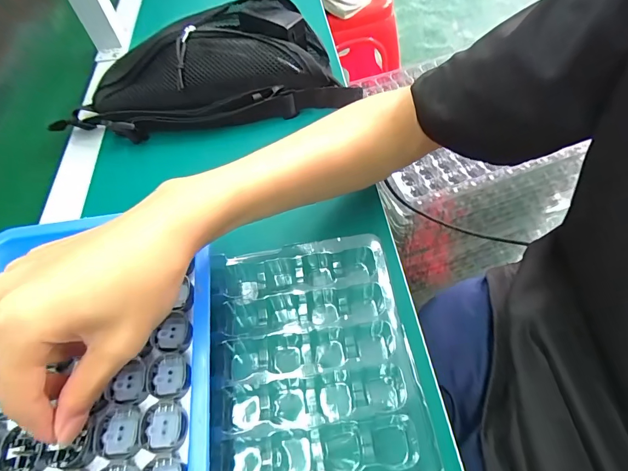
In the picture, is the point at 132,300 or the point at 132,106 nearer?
the point at 132,300

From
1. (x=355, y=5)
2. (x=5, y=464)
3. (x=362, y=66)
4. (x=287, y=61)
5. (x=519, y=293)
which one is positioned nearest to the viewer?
(x=5, y=464)

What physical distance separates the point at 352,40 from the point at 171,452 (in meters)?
1.09

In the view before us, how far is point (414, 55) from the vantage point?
5.549ft

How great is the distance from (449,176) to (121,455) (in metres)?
0.51

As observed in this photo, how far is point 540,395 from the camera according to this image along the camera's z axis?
29.4 centimetres

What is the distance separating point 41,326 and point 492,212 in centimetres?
62.4

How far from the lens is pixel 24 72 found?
3.668ft

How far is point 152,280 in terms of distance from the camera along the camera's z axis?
0.653 feet

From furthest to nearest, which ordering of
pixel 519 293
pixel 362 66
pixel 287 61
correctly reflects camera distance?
pixel 362 66 → pixel 287 61 → pixel 519 293

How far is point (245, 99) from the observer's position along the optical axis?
41.7 cm

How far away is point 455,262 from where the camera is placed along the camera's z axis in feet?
2.47

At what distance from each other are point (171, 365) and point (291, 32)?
14.25 inches

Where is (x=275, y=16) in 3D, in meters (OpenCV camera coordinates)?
(-0.044, -0.253, 0.421)

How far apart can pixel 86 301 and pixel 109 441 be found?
10.6 centimetres

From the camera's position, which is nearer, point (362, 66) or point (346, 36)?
point (346, 36)

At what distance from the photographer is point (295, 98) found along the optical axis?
42.0 cm

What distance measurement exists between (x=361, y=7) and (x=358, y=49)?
111mm

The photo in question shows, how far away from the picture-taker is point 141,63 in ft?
1.41

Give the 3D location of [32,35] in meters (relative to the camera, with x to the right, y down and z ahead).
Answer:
(-0.805, -0.573, 1.052)

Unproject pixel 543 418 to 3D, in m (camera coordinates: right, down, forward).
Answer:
(0.177, 0.141, 0.287)

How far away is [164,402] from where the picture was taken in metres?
0.24
